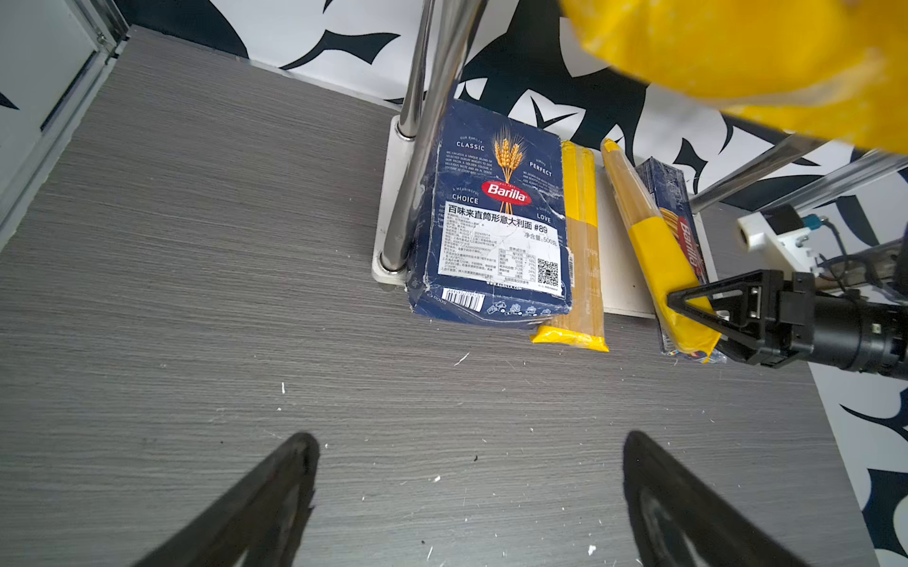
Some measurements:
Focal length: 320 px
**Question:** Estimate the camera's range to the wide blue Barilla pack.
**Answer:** 296 millimetres.

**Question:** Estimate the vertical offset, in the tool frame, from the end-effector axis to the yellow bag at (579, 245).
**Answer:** 53 millimetres down.

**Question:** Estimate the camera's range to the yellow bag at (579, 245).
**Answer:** 371 millimetres.

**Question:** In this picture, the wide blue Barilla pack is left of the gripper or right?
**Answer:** Right.

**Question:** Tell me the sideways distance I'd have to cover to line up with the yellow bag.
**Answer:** 136 millimetres to the right.

